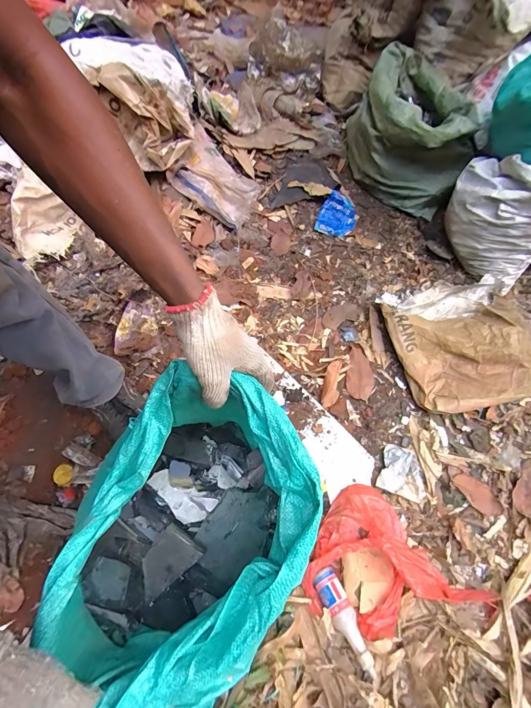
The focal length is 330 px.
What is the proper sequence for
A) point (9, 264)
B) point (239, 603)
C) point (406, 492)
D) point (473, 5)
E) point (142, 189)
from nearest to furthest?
1. point (142, 189)
2. point (239, 603)
3. point (9, 264)
4. point (406, 492)
5. point (473, 5)

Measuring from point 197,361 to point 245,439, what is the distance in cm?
25.7

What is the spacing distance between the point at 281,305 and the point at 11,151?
0.891 meters

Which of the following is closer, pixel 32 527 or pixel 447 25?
pixel 32 527

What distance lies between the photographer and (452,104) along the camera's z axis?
99.5 centimetres

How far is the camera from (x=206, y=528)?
19.83 inches

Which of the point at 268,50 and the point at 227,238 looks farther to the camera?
the point at 268,50

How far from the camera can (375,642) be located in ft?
1.860

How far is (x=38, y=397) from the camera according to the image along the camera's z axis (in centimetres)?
77.8

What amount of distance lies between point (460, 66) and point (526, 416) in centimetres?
106.8

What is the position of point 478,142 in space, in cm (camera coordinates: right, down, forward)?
(61.2, -60.9, 94.7)

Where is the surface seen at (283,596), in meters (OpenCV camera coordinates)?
(0.018, 0.241, 0.328)

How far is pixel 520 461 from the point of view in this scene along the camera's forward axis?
30.78 inches

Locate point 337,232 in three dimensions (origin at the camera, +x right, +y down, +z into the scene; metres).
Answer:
(0.238, -0.401, 1.088)

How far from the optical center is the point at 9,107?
9.34 inches

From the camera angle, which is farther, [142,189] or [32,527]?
[32,527]

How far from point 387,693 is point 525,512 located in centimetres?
47.1

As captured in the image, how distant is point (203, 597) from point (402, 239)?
1082mm

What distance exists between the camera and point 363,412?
2.712 ft

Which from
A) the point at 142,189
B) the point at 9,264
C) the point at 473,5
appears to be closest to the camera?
the point at 142,189

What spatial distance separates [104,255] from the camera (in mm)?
881

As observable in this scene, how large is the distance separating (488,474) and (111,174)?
3.023ft

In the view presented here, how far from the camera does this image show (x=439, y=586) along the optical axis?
0.616 m
